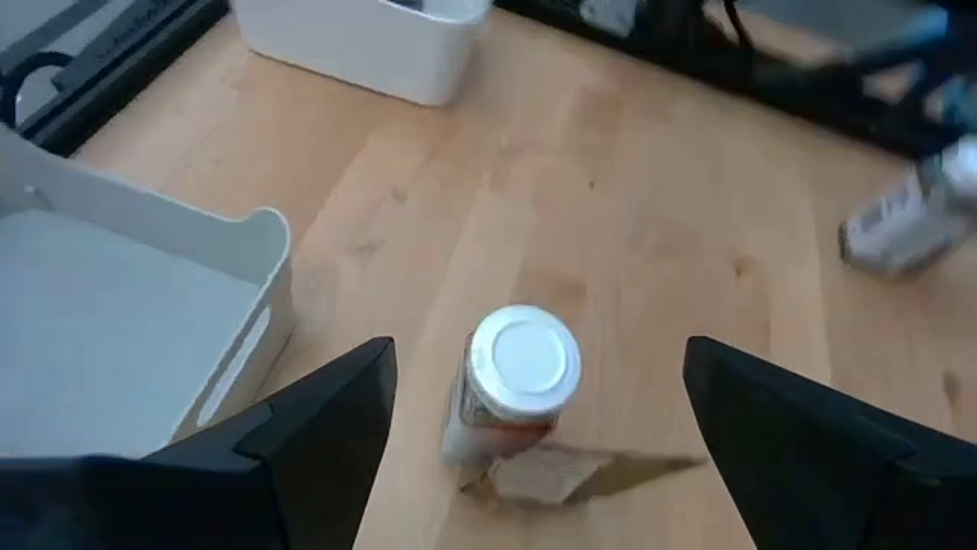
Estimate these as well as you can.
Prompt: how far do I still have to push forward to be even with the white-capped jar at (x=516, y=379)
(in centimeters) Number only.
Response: 6.5

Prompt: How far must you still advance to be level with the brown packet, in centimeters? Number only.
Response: 6.0

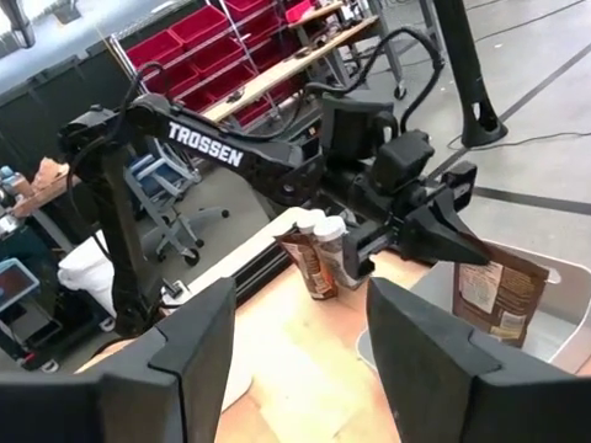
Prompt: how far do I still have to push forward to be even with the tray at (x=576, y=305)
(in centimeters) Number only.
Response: 23.0

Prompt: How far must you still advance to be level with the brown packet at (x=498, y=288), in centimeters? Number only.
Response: 21.7

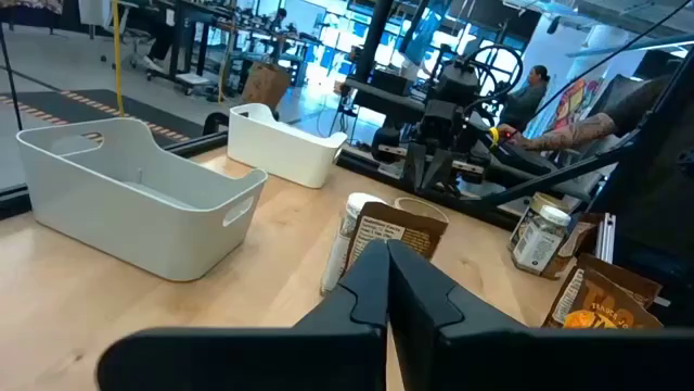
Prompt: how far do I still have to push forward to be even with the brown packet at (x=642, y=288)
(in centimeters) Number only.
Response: 19.9

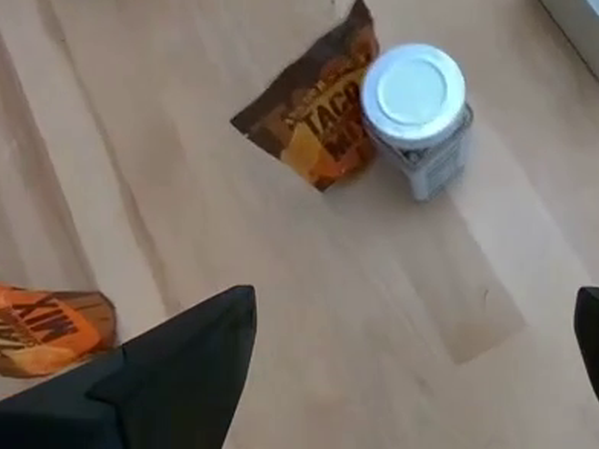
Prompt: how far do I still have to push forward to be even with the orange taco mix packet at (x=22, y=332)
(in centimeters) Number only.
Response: 13.5

